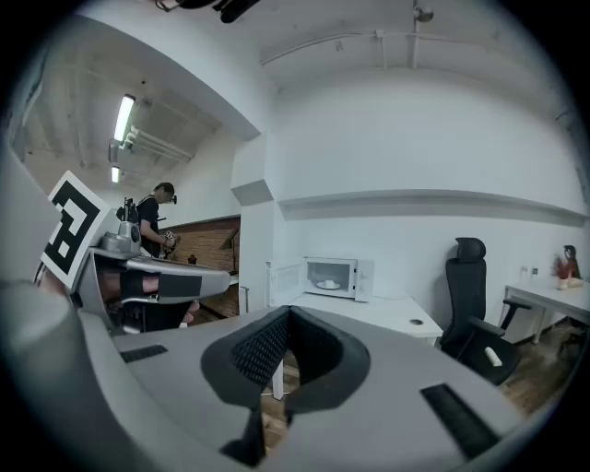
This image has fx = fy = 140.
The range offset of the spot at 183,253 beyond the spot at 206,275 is 2.088 m.
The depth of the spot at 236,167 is 1.211 m.
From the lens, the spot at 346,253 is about 1.063 m away.
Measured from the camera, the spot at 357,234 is 1.036 m away.
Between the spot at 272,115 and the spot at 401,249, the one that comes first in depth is the spot at 401,249.
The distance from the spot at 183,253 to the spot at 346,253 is 2.748 m.
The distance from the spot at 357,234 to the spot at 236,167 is 1.250 m.
